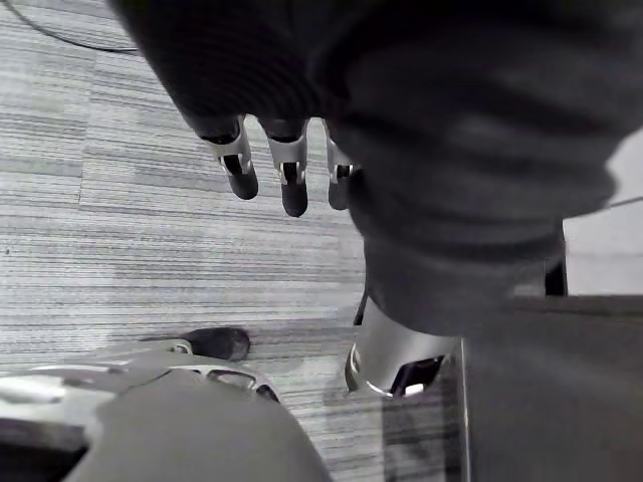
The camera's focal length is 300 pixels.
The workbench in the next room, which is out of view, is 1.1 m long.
Tell me how far it is between the striped floor at [120, 251] and the spot at pixel [329, 315]. Report lengths in inches. Leave out the unit.
15.5
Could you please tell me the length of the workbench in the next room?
The workbench in the next room is 1.1 m long.
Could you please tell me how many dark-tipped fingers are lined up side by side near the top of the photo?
Three fingers
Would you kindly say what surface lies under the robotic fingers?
A streaked grey floor
the depth at the striped floor at [120, 251], in inches? Leave out the unit.
21.2
How far into the scene is the spot at pixel [269, 266], counting from the camera, in inches? Leave out the unit.
23.5
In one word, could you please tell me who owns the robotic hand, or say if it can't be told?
Unknown
Tell me the distance from the camera to the spot at pixel [37, 444]. Report lengths in inches. Leave out the unit.
7.0
